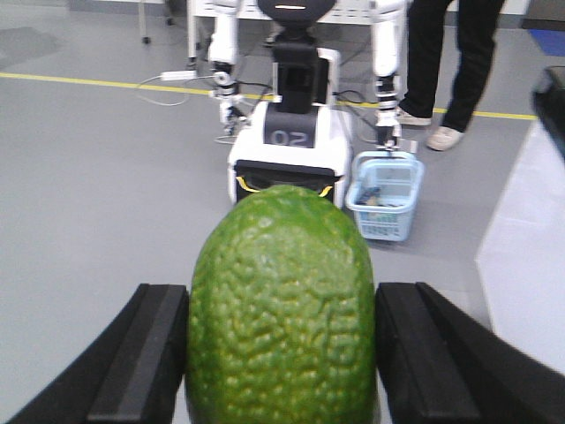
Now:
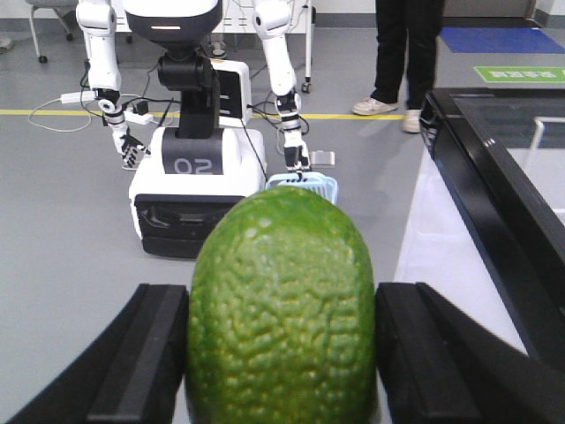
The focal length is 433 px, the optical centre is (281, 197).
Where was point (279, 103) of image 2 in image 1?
[379, 84]
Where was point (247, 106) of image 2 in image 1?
[333, 93]
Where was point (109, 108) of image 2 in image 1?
[224, 80]
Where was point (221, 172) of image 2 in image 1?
[312, 146]
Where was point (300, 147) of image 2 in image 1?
[392, 127]
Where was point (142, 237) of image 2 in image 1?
[236, 200]
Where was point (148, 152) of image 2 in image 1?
[248, 123]
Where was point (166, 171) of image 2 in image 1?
[264, 141]
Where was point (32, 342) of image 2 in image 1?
[139, 277]
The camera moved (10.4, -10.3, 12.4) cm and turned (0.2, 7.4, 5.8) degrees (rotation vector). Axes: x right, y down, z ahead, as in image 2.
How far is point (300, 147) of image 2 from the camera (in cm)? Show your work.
Match in image 1: (392, 127)
Lens distortion: small
Corrected for the turn = (392, 127) rotated by (-0.2, -7.4, -5.8) degrees = (327, 122)
Disparity in x = 327 - 300 = 27 px
Pixels from centre = 327 - 281 = 46 px
Depth = (focal length · move right - pixels from centre · move ahead) / disparity = (433 · 10.4 - 46 · 12.4) / 27 = (4503.2 - 570.4) / 27 = 3932.8 / 27 = 145.7 cm
